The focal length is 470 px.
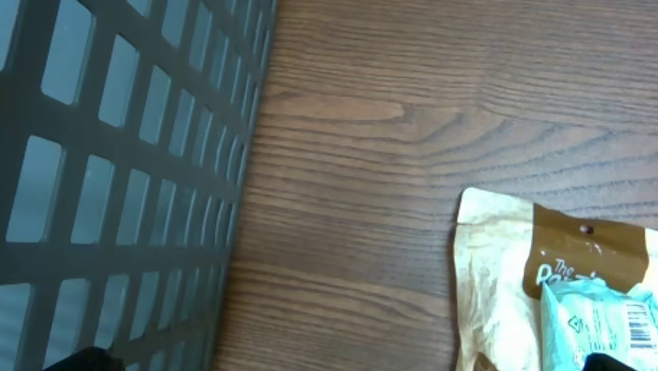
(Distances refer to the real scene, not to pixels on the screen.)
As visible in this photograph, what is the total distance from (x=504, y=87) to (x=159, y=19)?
0.752ft

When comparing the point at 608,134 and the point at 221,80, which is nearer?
the point at 221,80

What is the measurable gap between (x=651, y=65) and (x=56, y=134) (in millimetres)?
332

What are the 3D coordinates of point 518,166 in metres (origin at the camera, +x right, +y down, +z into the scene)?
(0.123, -0.012, 0.300)

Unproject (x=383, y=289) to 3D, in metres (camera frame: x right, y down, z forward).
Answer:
(0.036, 0.068, 0.304)

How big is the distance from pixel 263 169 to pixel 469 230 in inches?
5.70

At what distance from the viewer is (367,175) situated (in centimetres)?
31.7

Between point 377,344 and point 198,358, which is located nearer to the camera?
point 198,358

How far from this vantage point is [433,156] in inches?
12.24

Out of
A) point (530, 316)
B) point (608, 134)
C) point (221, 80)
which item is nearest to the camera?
point (221, 80)

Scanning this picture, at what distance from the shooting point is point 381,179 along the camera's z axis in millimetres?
315

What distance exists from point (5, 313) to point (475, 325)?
8.96 inches

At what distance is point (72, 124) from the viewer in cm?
12.2

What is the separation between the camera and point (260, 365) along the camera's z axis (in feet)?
1.020

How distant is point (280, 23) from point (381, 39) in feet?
0.244

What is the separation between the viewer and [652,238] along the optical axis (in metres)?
0.277

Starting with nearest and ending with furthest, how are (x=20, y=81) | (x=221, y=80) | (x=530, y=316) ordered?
(x=20, y=81), (x=221, y=80), (x=530, y=316)

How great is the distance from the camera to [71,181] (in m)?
0.125

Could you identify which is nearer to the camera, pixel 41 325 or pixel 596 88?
pixel 41 325

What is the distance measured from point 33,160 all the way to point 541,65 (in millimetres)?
296

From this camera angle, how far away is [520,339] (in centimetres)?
24.7

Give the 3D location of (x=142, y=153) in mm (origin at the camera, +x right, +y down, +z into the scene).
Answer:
(-63, -11, 160)

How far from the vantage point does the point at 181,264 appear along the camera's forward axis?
0.211 metres
